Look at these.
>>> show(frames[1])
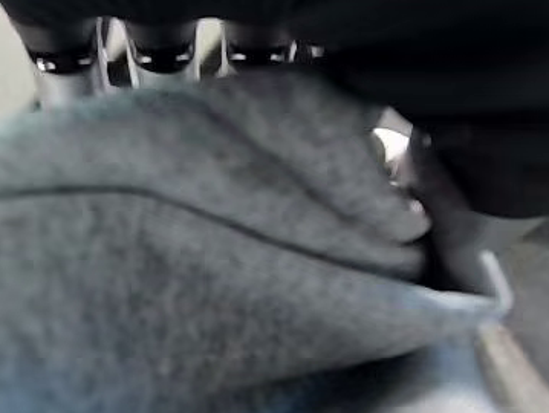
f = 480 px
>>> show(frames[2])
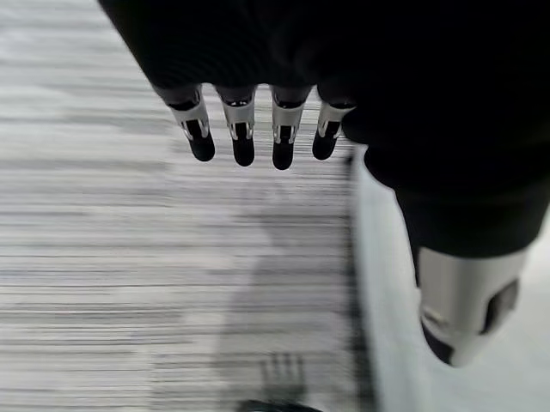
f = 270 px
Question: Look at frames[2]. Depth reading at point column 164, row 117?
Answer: Roughly 71.2 cm.

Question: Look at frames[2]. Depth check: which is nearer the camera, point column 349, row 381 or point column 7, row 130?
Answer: The nearer one is point column 349, row 381.

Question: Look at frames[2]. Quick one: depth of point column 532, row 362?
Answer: Somewhere near 20.9 cm.

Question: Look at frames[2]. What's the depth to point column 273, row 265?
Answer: Looks like 61.6 cm.

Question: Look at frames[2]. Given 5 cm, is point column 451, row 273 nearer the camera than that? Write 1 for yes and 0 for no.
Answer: 0

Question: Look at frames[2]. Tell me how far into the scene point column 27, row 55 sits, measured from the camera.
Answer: The depth is 75.6 cm.

